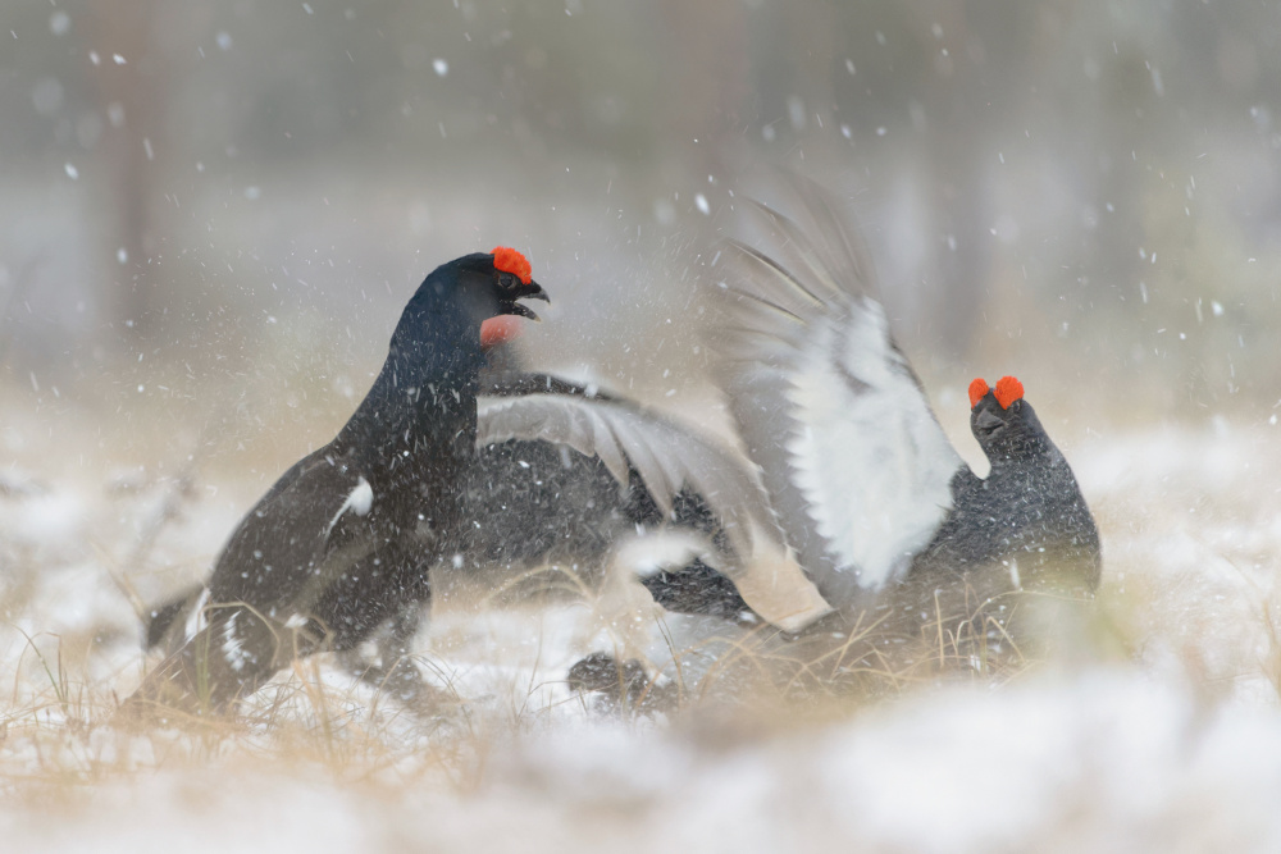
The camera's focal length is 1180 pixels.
Work out how far the fighting black grouse at 352,505 is from the camera's viewpoint. Reply in plain English.
About 82.8 centimetres from the camera.
If you measured straight from point 670,620 to the fighting black grouse at 352,505 with a ruler, what would you get? Reply in plain English.
Approximately 25.8 centimetres.
Distance, point 292,576 to point 743,665? Reply in plain English.
32.4 centimetres
Along the viewing direction, how far away is point 292,576? Reply in plain English.
Estimated at 83.0 centimetres.
